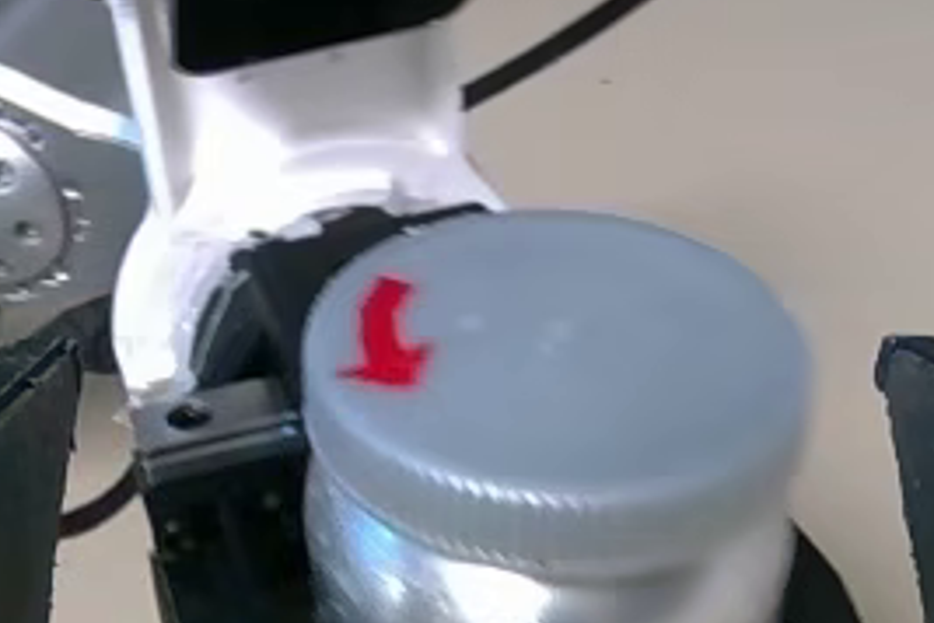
Operator: Estimate the grey cap at column 557, row 393's real width, not how big it looks in the image. Use centimeters. A rough figure will do.
Robot: 5 cm
